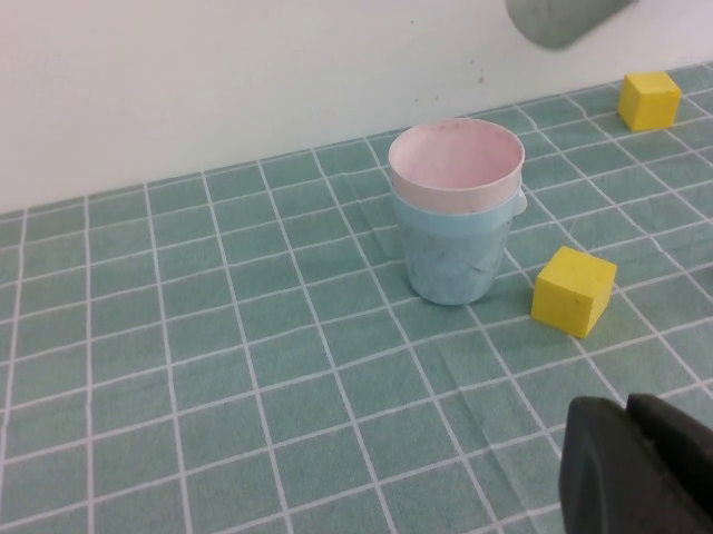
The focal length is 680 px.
Input: Quick one: depth of point (x=350, y=277)? No need to be exact.
Output: The depth of point (x=350, y=277) is 478mm.
Input: Is point (x=32, y=186) set back farther from the camera than point (x=474, y=180)?
Output: Yes
Input: distance from camera to point (x=690, y=52)? No need to be exact.
Output: Point (x=690, y=52) lies at roughly 666mm from the camera.
